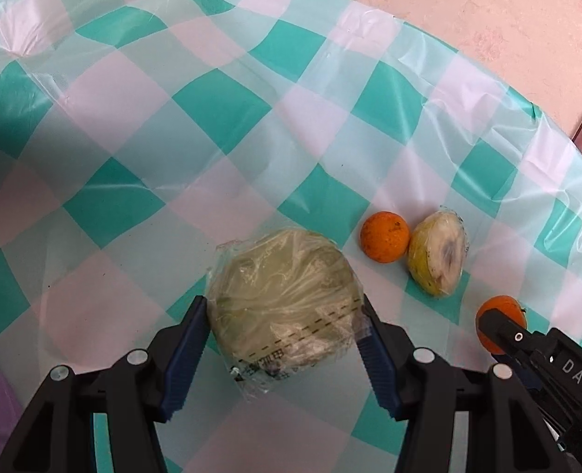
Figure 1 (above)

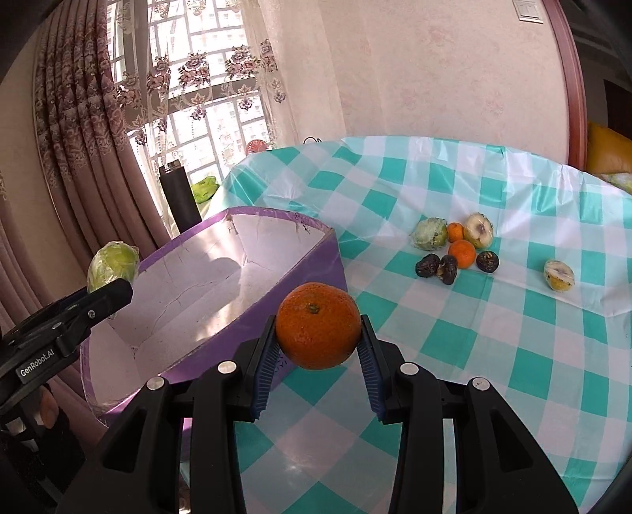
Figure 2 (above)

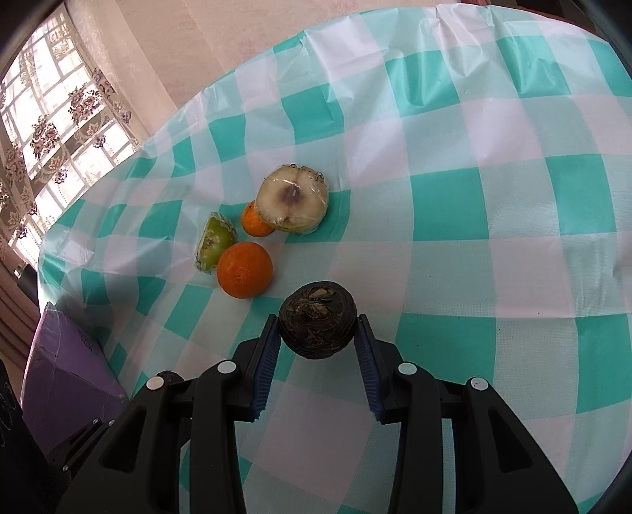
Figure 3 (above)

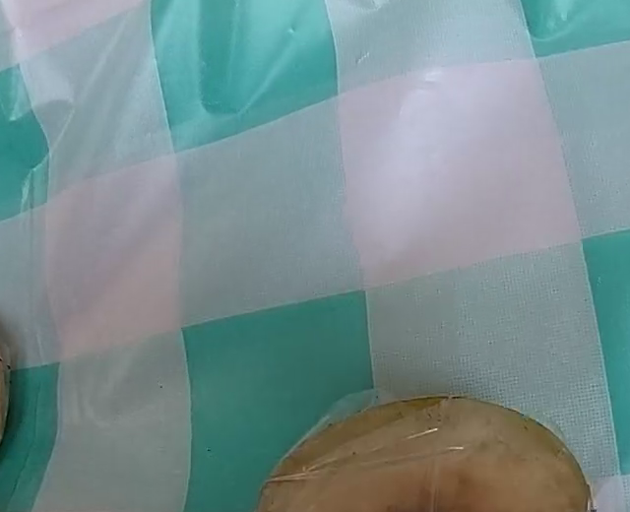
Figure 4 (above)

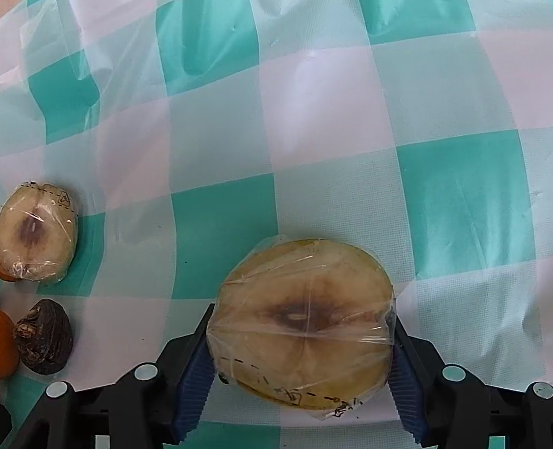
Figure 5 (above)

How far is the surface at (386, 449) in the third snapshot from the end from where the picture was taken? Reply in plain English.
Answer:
It's about 0.088 meters away.
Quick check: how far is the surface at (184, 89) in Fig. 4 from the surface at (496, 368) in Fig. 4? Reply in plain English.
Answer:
I'd say 0.127 meters.
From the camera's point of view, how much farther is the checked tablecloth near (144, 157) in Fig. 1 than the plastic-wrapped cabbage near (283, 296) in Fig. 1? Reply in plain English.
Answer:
I'd say 0.068 meters.
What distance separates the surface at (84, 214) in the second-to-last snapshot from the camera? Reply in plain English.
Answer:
The depth is 0.200 meters.
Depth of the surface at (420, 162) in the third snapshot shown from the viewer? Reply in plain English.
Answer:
Close to 0.169 meters.
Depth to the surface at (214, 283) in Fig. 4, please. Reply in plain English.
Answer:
Its depth is about 0.177 meters.
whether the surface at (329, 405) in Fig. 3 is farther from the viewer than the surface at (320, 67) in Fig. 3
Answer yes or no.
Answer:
no
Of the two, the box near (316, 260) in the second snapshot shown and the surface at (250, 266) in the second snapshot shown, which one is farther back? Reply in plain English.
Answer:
The surface at (250, 266) in the second snapshot shown, it's more distant.
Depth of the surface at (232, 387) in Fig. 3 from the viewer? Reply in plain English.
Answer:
That's 0.070 meters.
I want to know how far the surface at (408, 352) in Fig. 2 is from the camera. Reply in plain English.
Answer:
It's roughly 0.244 meters from the lens.
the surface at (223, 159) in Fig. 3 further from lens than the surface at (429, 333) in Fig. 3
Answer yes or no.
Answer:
yes
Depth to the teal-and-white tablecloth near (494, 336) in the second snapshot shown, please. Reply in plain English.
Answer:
That's 0.224 meters.
